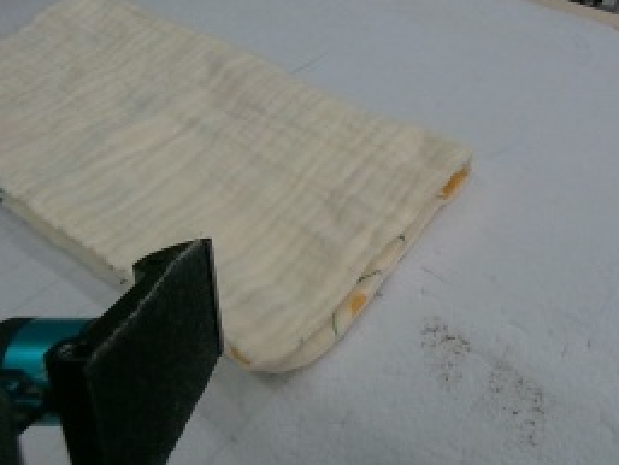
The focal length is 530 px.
pixel (461, 352) observed depth: 175 mm
pixel (600, 434) observed depth: 150 mm
pixel (364, 39) observed depth: 341 mm
